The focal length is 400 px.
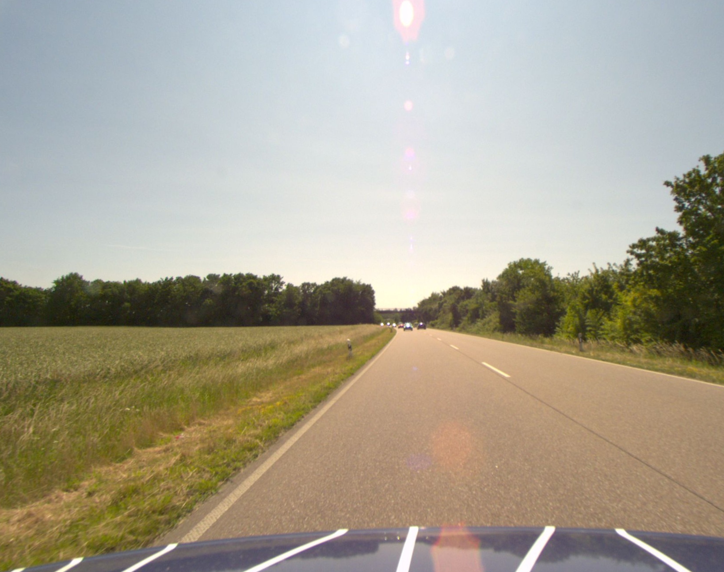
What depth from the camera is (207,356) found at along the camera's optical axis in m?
16.6

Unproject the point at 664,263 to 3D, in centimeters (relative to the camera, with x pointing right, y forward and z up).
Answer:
(1265, 1542, 96)

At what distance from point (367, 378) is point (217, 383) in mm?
4046

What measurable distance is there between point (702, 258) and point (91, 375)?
19.7 metres

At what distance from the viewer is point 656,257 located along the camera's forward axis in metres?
16.1

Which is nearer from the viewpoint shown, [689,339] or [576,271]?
[689,339]

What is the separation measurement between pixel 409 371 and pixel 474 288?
6455cm

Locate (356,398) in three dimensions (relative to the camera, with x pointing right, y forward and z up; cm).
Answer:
(-8, 882, -252)

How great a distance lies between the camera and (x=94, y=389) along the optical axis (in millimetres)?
10185

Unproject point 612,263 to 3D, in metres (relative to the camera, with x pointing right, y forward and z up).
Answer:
(18.66, 28.01, 1.68)

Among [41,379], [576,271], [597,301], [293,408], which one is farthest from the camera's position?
[576,271]

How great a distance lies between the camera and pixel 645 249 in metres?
16.5

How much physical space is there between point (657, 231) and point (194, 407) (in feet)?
54.3

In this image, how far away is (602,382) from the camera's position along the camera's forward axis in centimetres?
933

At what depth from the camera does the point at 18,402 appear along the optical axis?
27.8ft

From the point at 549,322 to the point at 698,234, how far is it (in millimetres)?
18375

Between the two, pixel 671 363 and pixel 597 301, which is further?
pixel 597 301

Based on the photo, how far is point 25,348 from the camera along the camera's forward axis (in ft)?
73.6

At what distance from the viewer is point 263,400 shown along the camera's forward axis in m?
9.94

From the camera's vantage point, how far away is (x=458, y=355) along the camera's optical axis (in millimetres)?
18344

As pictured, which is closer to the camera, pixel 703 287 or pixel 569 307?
pixel 703 287

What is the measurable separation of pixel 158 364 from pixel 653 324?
19.5 m

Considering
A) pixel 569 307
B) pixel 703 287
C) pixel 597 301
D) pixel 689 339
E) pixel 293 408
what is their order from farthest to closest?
1. pixel 569 307
2. pixel 597 301
3. pixel 689 339
4. pixel 703 287
5. pixel 293 408
